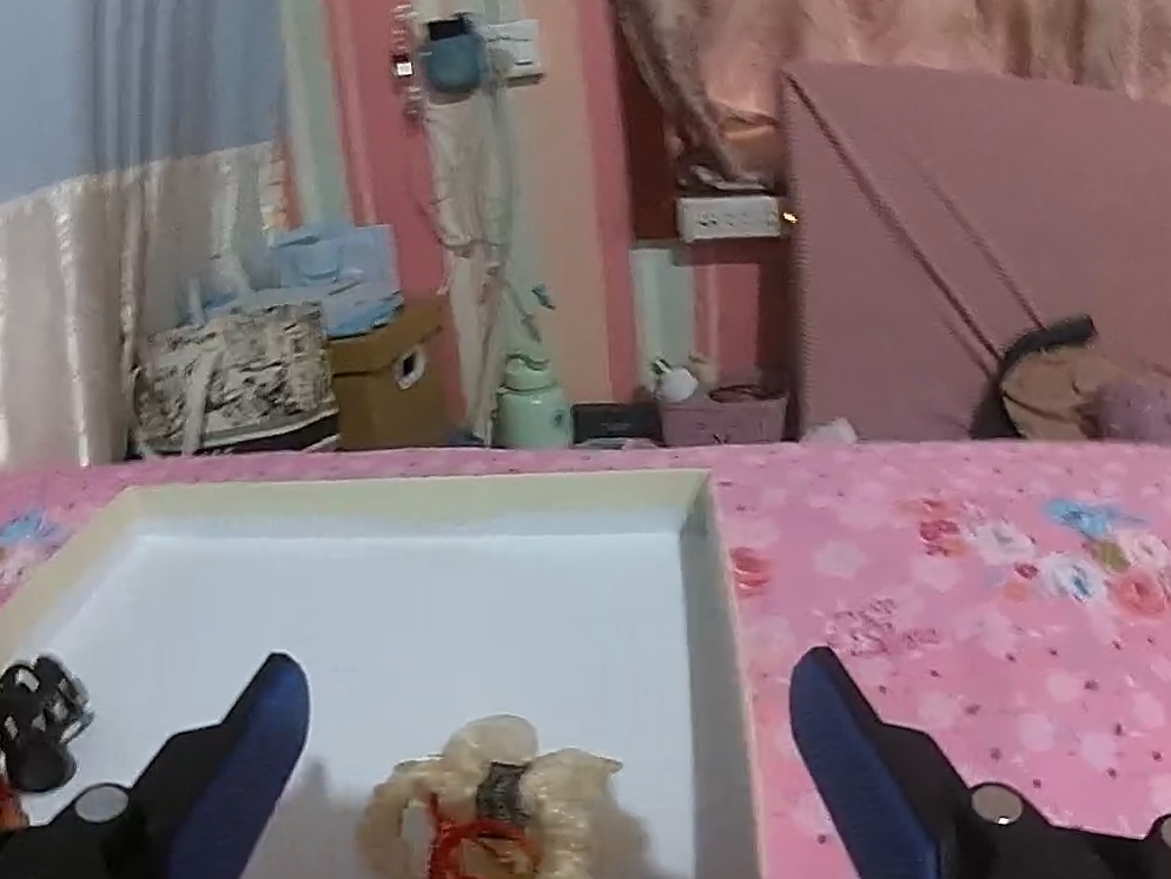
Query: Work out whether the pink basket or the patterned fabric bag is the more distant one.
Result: The pink basket.
